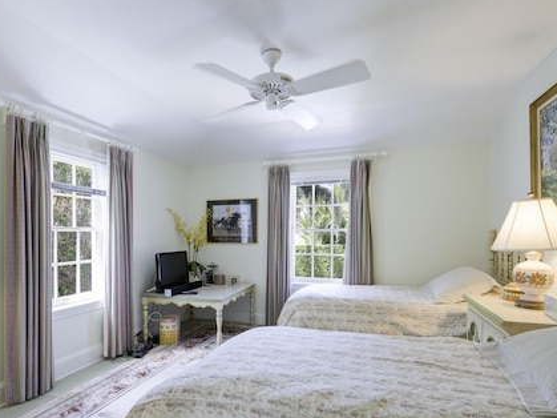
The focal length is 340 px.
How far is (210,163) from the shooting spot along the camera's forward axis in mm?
4820

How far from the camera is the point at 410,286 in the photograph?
407cm

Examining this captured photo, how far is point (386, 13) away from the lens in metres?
2.10

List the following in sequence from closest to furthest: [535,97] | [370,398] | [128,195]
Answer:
[370,398], [535,97], [128,195]

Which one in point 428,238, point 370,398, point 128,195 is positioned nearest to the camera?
point 370,398

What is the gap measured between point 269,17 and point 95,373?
3086mm

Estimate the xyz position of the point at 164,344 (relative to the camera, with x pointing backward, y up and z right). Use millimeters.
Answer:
(-3580, -1549, -1320)

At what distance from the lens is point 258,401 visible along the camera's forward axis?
119cm

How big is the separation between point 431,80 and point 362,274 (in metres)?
2.20

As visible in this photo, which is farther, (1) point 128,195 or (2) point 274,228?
(2) point 274,228

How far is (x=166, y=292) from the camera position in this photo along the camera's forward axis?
11.6 ft

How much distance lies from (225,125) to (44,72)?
1895mm

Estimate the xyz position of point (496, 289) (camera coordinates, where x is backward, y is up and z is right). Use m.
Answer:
(-3.05, -0.70, 1.81)

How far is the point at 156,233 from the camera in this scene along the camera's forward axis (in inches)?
161

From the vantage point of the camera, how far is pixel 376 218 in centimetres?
434

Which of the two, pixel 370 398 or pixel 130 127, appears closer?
pixel 370 398

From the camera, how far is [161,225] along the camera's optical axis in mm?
4211

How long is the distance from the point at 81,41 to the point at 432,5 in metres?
2.11

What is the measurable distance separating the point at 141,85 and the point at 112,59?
1.48 feet

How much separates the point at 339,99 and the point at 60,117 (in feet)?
8.10

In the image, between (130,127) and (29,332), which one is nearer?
(29,332)

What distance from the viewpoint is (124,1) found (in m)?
1.82

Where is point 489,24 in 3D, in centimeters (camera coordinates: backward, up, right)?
(-228, 108, 123)
